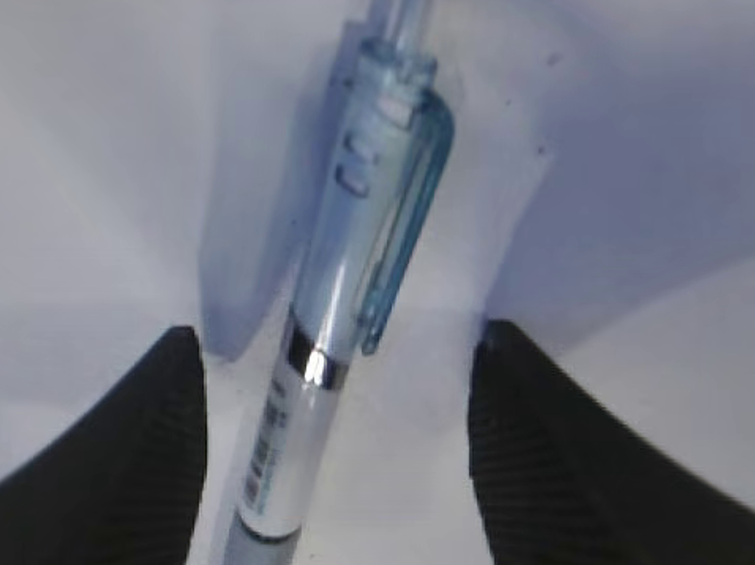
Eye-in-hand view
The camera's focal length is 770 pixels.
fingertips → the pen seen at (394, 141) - 3.7 cm.
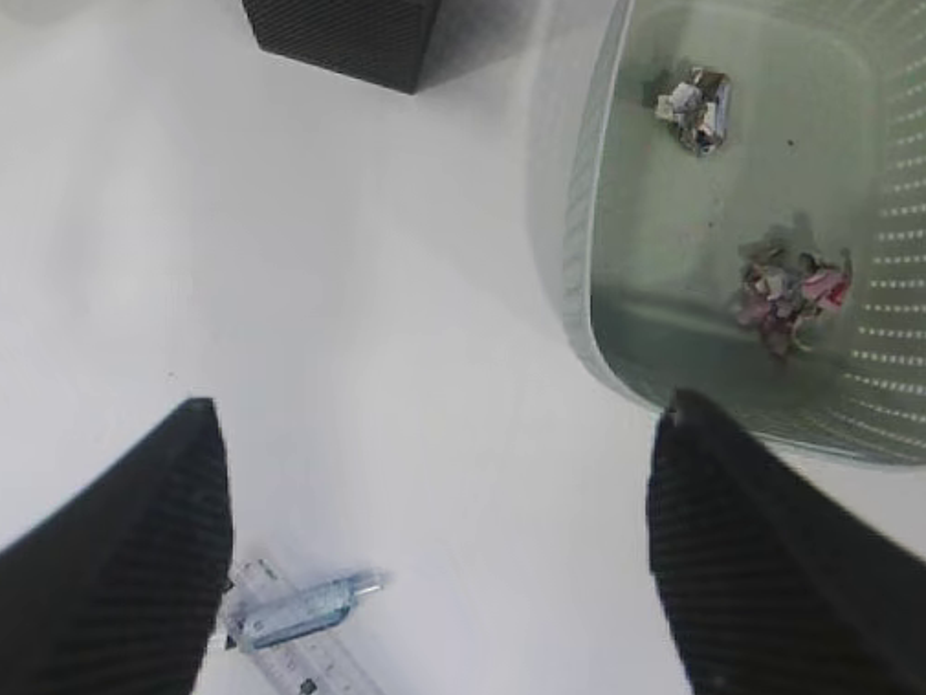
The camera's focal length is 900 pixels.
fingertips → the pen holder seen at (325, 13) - 23.6 cm.
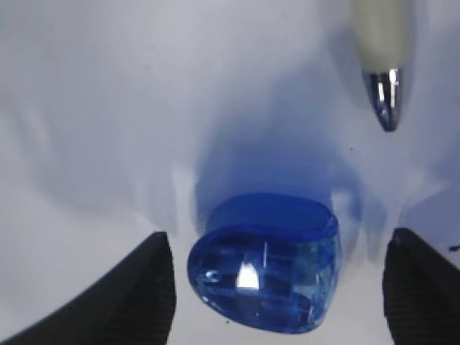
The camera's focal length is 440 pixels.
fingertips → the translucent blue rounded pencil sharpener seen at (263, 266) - 1.0 cm.
